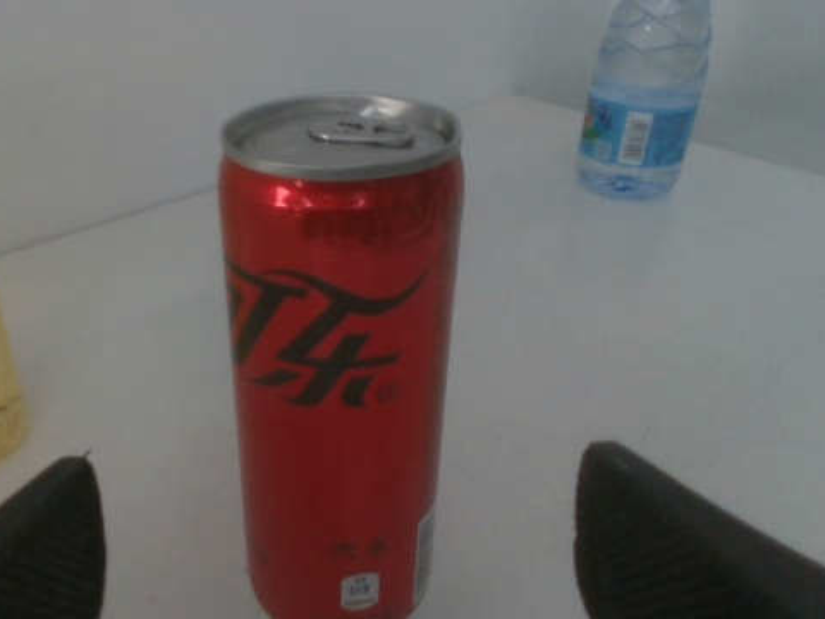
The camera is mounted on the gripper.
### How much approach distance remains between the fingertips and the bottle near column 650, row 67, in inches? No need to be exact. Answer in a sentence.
The forward offset of the bottle near column 650, row 67 from the gripper's fingertips along the tool axis is 15in.

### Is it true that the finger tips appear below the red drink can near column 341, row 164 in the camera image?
Yes.

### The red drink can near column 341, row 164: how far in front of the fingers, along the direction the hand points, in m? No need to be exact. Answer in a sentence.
Looking down the gripper's axis, the fingertips are behind the red drink can near column 341, row 164 by 0.05m.

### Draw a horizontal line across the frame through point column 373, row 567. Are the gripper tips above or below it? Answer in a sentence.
The gripper tips appear above point column 373, row 567 in the frame.

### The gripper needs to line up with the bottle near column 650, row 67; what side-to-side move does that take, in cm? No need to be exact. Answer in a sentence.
The lateral move that lines the hand up with the bottle near column 650, row 67 is 20cm to the right.

